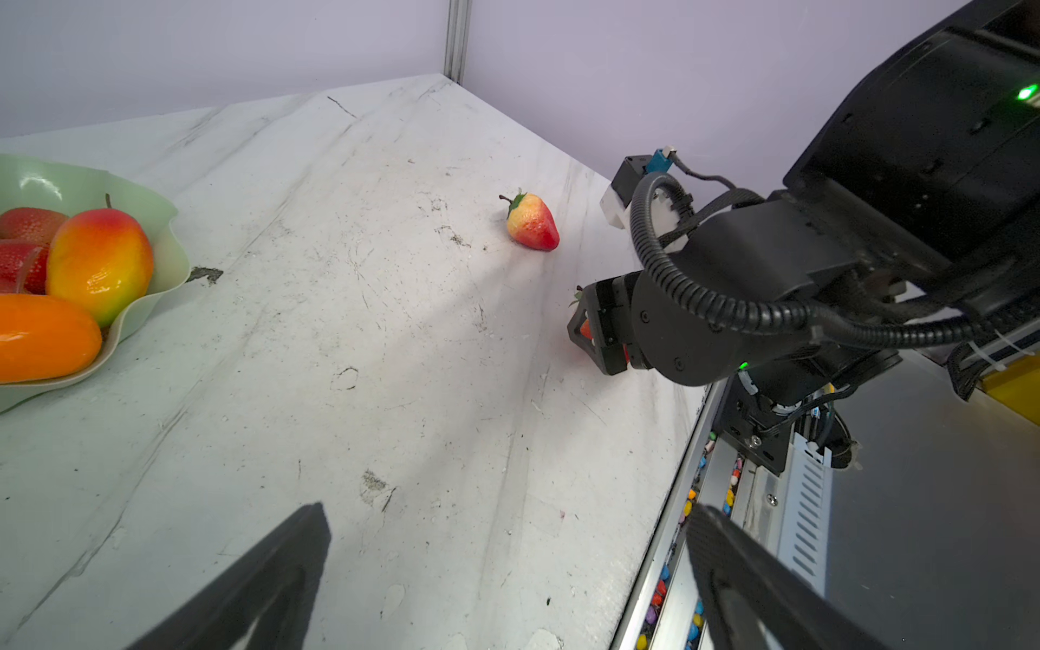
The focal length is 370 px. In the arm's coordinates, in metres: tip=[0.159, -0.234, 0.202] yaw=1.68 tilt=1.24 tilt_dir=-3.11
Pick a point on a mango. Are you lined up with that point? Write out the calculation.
Mango: pixel (98, 259)
Where the gripper would land if lowered vertically: (437, 626)
Offset right in the picture ≈ -0.248 m
Offset up in the picture ≈ 0.164 m
Picture right, in the arm's axes = (cos(yaw), sin(yaw)) = (cos(1.68), sin(1.68)) = (-0.109, 0.994)
Picture up, in the arm's axes = (-sin(yaw), cos(yaw)) = (-0.994, -0.109)
Move = offset right × picture right + offset up × picture up = -0.248 × (-0.109, 0.994) + 0.164 × (-0.994, -0.109) = (-0.136, -0.264) m
Goal = tip + move = (0.159, -0.234) + (-0.136, -0.264) = (0.023, -0.498) m
Distance to move = √((-0.136)² + (-0.264)²) = 0.297 m
Lined up (within 0.02 m)? 0.297 ≥ 0.02, so no
